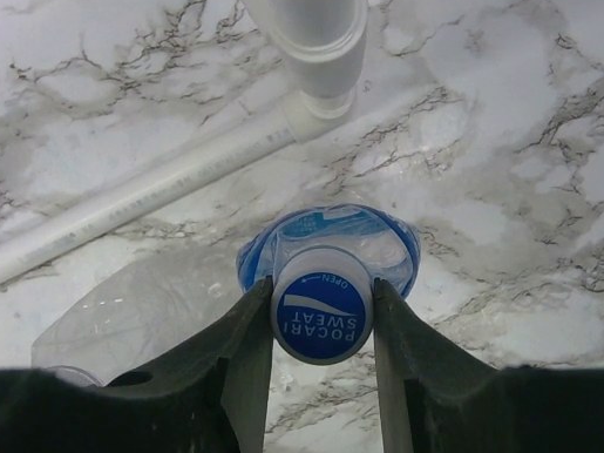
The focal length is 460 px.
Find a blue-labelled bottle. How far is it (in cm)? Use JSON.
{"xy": [323, 254], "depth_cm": 14.1}
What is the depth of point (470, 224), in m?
0.328
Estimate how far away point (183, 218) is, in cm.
33.3
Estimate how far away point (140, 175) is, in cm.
30.8
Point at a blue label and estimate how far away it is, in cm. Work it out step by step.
Pixel: (320, 309)
Edge pixels: (321, 272), (321, 359)
Size in the image = 359 - 272 = 87 px
Actual size ~ 2.5 cm
Distance from the camera = focal length * actual size / size in the image = 460 * 2.5 / 87 = 13.2 cm
